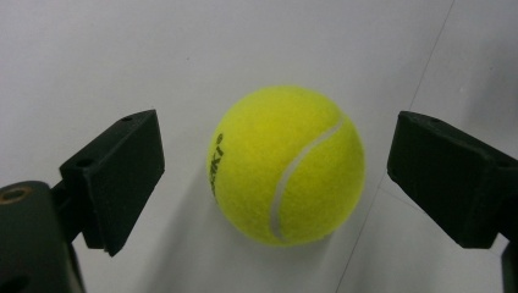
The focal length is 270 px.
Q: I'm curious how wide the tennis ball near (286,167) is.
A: Around 5.9 cm.
